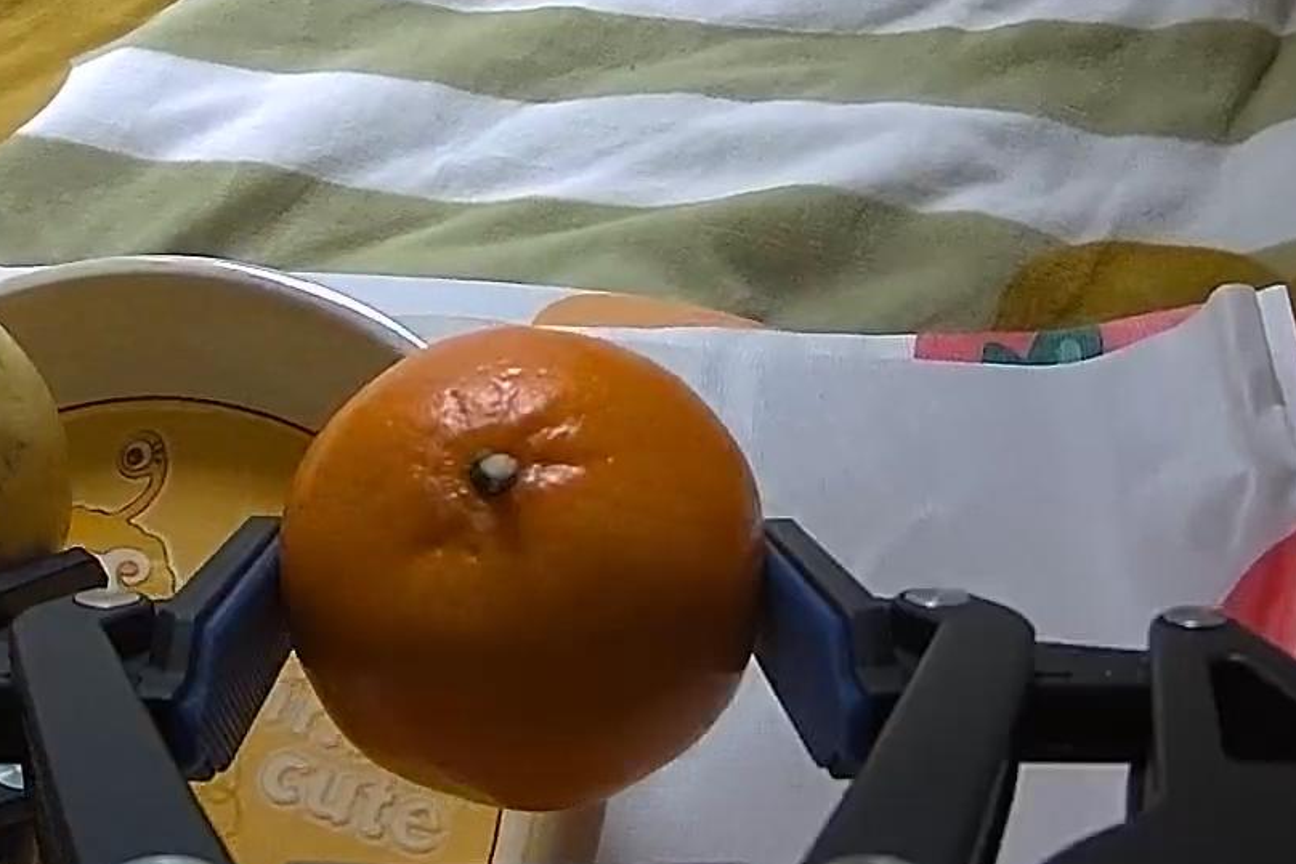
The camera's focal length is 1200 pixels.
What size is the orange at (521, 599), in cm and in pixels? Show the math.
Real size ≈ 5.2 cm
Edges: (521, 327), (521, 810)
Apparent size = 810 − 327 = 483 px
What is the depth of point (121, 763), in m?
0.070
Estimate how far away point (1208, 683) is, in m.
0.075
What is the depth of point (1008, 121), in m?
0.518
